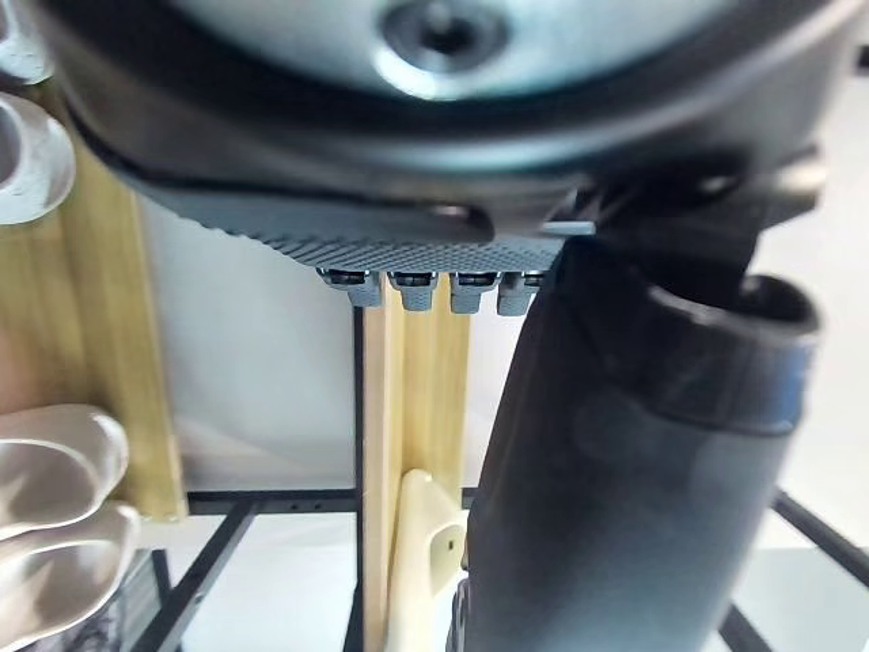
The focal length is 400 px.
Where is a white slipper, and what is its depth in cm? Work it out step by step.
Pixel: (37, 156)
Endpoints: (38, 106), (38, 218)
Span in pixels = 218 - 106 = 112 px
Real span: about 9.4 cm
Distance from the camera = focal length * real span / span in pixels = 400 * 9.4 / 112 = 33.6 cm
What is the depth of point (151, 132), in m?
0.051
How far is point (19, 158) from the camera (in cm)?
32.1
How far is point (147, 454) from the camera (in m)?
0.475
